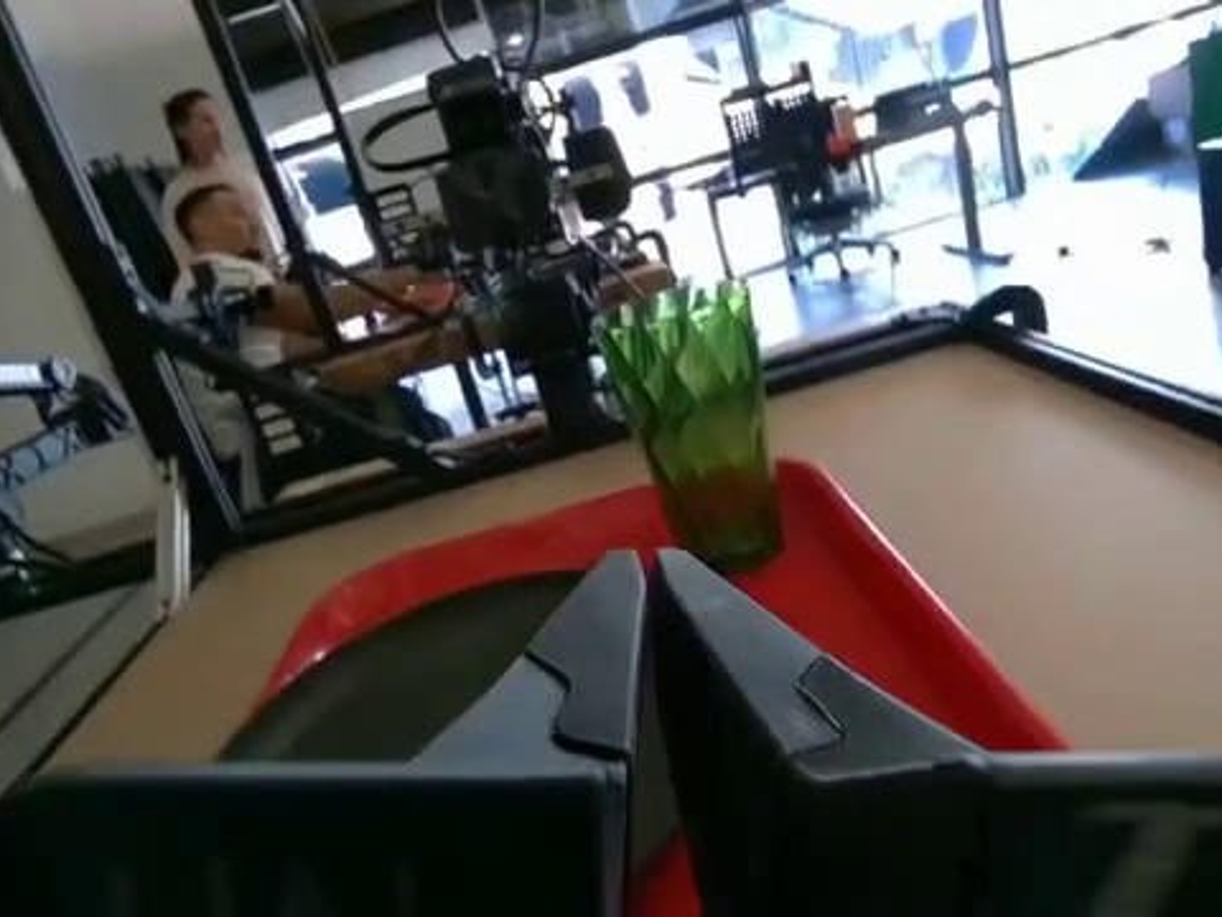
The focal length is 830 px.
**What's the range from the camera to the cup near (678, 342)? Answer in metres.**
That's 0.454 m.

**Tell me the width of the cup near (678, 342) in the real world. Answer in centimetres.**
Close to 7.0 cm.

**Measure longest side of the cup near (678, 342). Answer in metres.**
Around 0.166 m long.

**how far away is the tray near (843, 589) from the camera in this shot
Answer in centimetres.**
The camera is 44.1 cm from the tray near (843, 589).

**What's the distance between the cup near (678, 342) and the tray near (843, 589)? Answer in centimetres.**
roughly 15.9 cm

